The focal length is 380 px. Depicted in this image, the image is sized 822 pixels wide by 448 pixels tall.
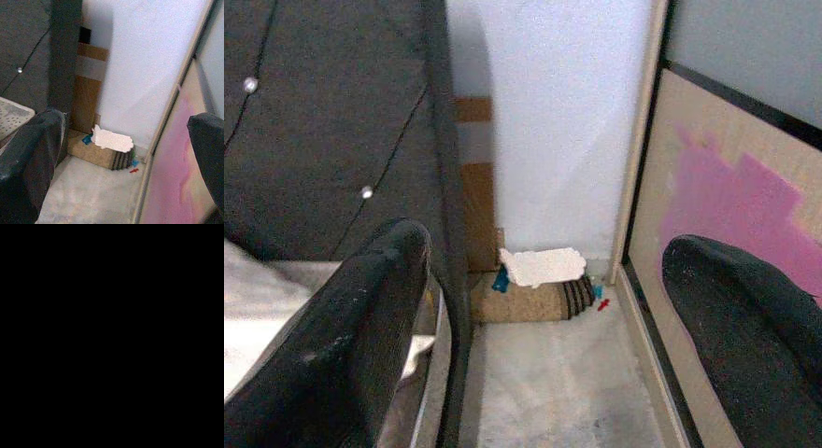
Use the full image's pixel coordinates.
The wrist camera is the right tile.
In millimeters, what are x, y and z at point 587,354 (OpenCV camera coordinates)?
(171, 367, 1051)

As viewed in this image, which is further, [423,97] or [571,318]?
[571,318]

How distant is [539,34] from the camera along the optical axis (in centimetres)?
92.3

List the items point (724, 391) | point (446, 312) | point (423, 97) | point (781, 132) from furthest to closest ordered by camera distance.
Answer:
point (446, 312)
point (423, 97)
point (781, 132)
point (724, 391)

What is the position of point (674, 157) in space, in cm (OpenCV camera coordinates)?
(33.3, -14.7, 84.5)

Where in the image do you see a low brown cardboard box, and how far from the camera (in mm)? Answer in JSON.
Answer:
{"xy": [528, 299], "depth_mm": 1133}

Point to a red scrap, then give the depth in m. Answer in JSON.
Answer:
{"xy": [603, 304], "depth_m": 1.218}

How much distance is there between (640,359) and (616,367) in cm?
6.8

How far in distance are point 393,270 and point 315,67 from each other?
630 mm

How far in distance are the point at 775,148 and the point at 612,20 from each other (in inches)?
22.49

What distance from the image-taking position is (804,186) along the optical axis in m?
0.46

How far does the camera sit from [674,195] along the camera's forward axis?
0.85 meters

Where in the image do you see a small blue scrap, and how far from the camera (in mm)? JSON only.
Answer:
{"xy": [501, 279], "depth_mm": 1175}

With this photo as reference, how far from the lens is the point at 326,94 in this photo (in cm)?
59.7

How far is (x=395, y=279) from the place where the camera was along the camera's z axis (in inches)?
2.97

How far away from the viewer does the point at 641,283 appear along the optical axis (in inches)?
43.03

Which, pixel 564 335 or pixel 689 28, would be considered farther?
pixel 564 335

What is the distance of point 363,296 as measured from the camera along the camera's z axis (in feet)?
0.21

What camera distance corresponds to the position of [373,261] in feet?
0.24

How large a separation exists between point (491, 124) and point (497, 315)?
550 millimetres
